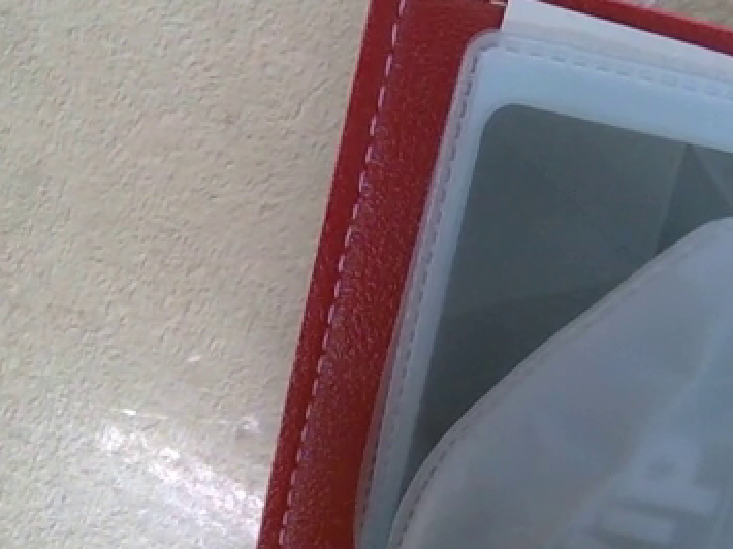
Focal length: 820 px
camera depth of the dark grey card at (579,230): 85 millimetres
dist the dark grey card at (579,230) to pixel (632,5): 24 millimetres
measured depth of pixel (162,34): 96 millimetres
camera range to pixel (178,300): 100 millimetres
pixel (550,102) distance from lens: 83 millimetres
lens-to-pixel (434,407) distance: 91 millimetres
